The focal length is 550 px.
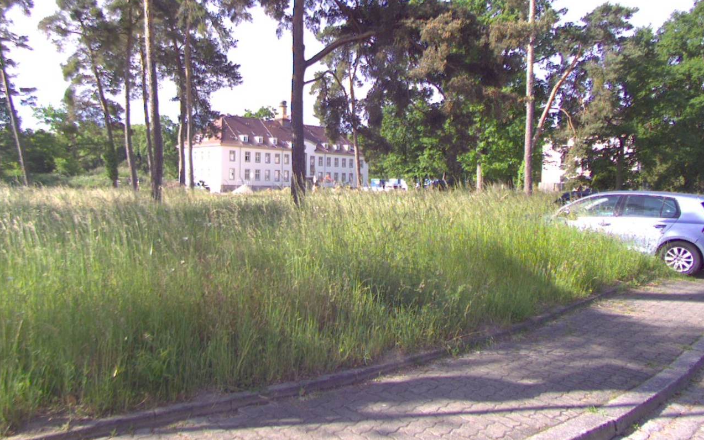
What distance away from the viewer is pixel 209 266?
4529mm

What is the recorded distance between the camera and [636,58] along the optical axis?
5697 cm

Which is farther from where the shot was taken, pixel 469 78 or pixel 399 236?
pixel 469 78

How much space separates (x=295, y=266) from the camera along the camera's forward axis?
16.0 feet

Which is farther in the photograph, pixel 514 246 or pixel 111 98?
pixel 111 98

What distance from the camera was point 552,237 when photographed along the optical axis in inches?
313

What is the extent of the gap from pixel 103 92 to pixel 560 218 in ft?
180

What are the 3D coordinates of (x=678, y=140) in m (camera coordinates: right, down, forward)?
(37.89, -9.07, 68.57)

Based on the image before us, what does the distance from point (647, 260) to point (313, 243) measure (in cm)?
666

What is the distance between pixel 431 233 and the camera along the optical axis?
718cm

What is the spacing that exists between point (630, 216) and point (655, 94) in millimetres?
80386

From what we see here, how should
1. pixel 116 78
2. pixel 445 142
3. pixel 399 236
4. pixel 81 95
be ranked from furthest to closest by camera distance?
pixel 81 95, pixel 116 78, pixel 445 142, pixel 399 236

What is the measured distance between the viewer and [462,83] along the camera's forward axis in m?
12.6

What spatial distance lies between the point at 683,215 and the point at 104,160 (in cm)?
4901

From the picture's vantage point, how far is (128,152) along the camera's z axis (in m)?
40.0

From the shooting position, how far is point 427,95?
16506 mm

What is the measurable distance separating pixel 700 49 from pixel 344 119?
3047 inches

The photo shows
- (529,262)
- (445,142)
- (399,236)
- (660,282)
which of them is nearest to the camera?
(399,236)

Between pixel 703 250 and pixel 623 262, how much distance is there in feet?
8.25

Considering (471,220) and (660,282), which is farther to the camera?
(660,282)

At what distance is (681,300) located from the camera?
7409 mm

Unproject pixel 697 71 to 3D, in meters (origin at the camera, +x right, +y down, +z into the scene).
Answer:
(43.48, -18.33, 74.25)

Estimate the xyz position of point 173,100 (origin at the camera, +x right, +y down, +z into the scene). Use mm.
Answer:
(-18378, -11838, 54313)
